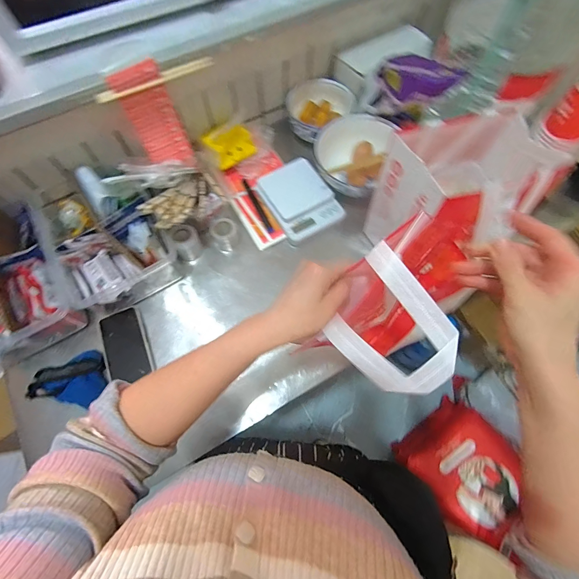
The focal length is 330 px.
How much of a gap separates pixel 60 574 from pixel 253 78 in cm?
81.1

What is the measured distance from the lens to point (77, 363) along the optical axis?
1.878 feet

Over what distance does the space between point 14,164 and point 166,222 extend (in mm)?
303

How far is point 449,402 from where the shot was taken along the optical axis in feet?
4.084

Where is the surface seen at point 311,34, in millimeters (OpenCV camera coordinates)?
(45, -529, 682)

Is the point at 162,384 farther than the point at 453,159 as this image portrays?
No

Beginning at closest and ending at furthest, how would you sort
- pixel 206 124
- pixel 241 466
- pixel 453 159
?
pixel 241 466 < pixel 453 159 < pixel 206 124

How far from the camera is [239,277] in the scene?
69.6 centimetres

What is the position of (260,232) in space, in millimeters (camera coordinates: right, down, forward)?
(-63, -123, 706)

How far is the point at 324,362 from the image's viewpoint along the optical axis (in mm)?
598

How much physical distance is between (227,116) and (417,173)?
470mm

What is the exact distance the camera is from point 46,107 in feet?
1.678

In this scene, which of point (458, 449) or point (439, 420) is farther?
point (439, 420)

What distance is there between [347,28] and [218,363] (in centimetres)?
77.6

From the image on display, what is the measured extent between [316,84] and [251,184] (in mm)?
282

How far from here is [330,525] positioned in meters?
0.244

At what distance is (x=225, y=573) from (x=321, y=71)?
2.950 ft

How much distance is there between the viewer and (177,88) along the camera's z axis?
0.638 meters

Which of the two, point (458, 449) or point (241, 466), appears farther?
point (458, 449)

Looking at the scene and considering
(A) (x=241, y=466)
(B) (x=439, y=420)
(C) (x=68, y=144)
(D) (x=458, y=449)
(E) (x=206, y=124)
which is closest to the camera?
(A) (x=241, y=466)

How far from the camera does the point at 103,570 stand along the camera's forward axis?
0.208 meters

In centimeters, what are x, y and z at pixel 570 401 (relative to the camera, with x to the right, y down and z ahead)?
(20.6, 8.2, 24.1)

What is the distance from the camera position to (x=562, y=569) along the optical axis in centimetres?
24.6
